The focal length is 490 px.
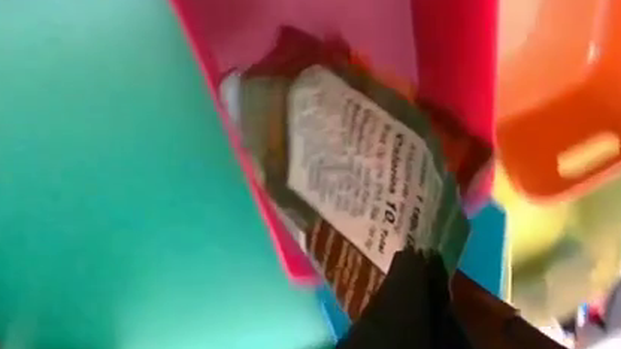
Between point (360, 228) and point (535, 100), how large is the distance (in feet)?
0.835

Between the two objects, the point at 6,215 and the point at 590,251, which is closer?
the point at 6,215

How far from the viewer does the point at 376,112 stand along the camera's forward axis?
0.121m

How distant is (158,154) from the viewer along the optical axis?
0.850ft

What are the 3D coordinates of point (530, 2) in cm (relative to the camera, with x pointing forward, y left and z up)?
(28.2, -13.4, 10.5)

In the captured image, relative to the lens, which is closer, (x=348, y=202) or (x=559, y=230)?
(x=348, y=202)

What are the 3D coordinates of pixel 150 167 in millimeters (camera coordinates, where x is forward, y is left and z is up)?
(262, 81, 3)

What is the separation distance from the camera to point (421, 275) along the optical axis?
0.091 meters

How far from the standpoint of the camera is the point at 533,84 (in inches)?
12.39

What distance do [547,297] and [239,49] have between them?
35.2 cm

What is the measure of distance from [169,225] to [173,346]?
0.103 m

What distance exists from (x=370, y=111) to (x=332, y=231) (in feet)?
0.110

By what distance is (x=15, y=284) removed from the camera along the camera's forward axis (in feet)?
0.889

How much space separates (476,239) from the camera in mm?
322

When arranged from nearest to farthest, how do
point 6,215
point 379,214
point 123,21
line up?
point 379,214, point 123,21, point 6,215

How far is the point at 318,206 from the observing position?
13.6 cm

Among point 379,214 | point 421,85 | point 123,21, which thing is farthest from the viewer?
point 421,85

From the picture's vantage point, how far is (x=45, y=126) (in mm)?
233

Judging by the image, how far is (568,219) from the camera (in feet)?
1.395

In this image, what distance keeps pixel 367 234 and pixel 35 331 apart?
0.826ft

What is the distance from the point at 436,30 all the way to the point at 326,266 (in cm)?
16.2

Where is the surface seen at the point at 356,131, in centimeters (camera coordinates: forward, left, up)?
(12.6, -1.2, 1.1)

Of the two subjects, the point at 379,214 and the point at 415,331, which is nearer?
the point at 415,331
